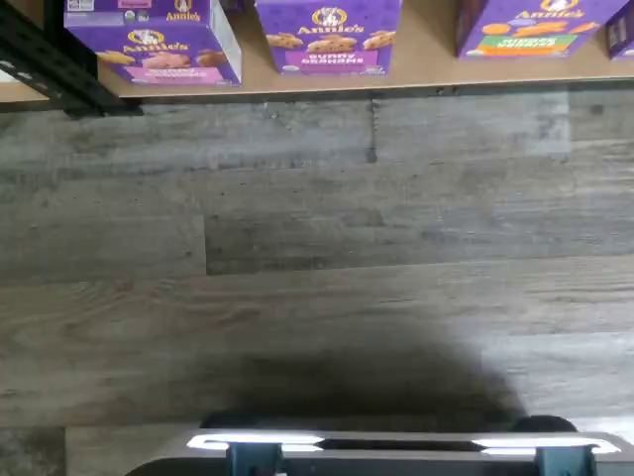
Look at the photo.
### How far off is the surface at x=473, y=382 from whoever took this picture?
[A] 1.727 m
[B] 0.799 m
B

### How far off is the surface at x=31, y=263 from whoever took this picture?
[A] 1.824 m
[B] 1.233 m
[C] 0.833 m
C

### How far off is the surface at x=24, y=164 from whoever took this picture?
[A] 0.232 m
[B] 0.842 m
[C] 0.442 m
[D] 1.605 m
B

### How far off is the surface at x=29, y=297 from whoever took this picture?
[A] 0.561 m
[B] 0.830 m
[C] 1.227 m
B

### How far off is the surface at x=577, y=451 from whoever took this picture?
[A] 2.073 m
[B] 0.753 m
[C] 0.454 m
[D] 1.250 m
C

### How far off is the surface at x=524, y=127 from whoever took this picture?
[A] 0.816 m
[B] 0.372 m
A

